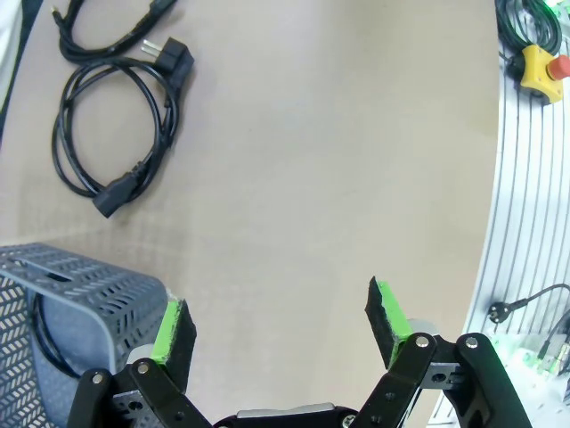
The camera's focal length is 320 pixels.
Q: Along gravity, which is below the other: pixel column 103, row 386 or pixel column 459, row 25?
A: pixel column 459, row 25
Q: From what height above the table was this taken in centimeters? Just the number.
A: 29.5
